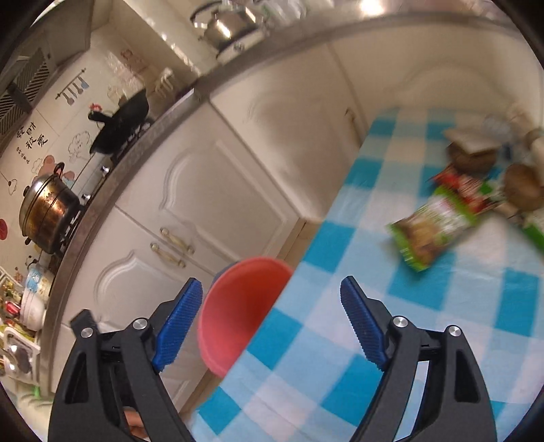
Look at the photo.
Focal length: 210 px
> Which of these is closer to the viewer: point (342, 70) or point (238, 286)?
Point (342, 70)
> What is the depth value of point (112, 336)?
2.4 inches
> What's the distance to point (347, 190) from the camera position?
10.0 inches
